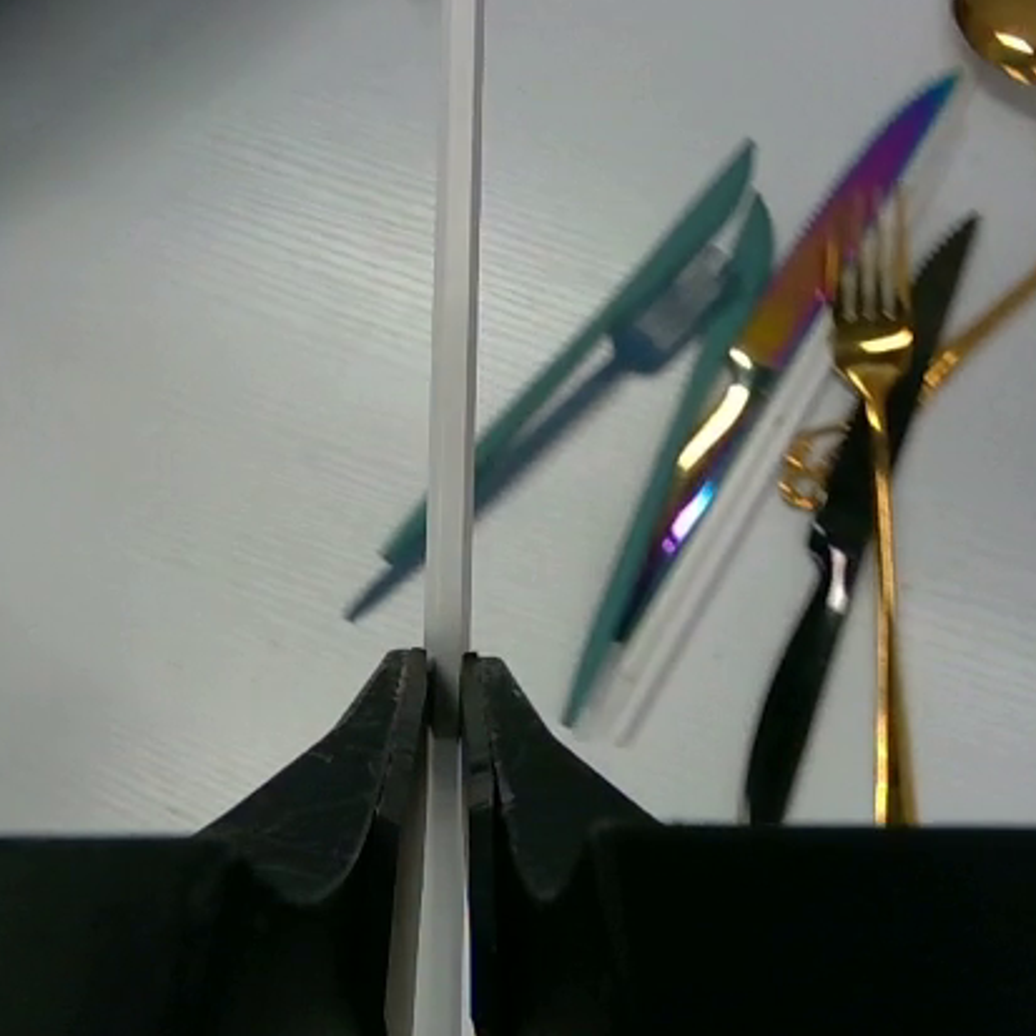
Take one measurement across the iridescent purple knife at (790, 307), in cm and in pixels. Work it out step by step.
Real span ≈ 22.4 cm
Edges: (574, 677), (918, 90)
Apparent span = √((918 - 574)² + (677 - 90)²) = 680 px
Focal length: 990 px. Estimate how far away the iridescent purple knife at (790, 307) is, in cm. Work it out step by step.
Distance = focal length · real span / apparent span = 990 · 22.4 / 680 = 32.6 cm
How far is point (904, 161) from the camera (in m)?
0.320
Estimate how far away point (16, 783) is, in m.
0.375
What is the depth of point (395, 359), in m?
0.353
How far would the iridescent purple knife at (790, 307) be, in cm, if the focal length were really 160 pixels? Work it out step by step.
Distance = focal length · real span / apparent span = 160 · 22.4 / 680 = 5.3 cm
